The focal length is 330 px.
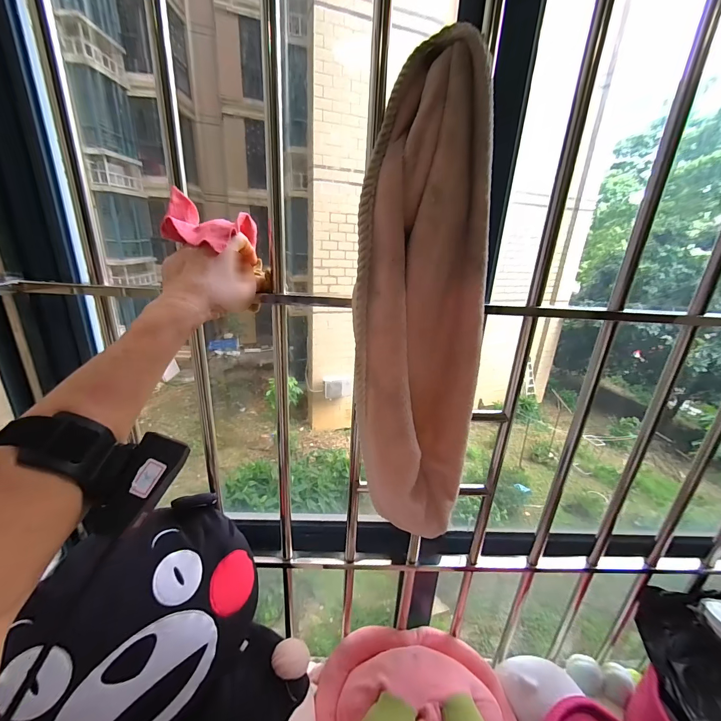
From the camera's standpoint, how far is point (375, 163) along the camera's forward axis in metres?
0.352

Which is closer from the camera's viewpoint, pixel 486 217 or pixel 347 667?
pixel 486 217

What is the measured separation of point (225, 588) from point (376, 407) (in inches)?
13.76

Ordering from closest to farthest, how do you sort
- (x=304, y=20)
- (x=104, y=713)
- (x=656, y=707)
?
1. (x=104, y=713)
2. (x=304, y=20)
3. (x=656, y=707)

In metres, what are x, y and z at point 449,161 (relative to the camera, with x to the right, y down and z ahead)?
(0.092, -0.204, 0.342)

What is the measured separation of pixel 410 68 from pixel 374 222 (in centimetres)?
17.2

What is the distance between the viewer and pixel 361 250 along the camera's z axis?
35.9cm

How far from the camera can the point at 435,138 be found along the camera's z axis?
33.9cm

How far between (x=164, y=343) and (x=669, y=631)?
0.966 m

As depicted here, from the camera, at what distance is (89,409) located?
0.230 metres

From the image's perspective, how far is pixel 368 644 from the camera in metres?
0.643

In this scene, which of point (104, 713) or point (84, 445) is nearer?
point (84, 445)

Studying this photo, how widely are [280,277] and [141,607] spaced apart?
431 mm

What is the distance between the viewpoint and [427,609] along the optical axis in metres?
0.701

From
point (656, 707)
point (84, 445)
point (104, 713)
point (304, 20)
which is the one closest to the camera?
point (84, 445)

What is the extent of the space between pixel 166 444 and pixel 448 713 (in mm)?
627

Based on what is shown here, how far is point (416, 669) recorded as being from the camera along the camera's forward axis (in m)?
0.572

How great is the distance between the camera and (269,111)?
1.163ft

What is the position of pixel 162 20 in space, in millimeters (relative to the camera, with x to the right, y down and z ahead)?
(-199, -342, 335)

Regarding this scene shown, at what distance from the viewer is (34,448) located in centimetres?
20.3

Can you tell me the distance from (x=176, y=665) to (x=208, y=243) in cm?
49.6

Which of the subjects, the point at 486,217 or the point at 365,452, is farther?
the point at 365,452

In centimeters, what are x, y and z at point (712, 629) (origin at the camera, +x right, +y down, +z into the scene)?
(60.3, 46.0, 56.9)
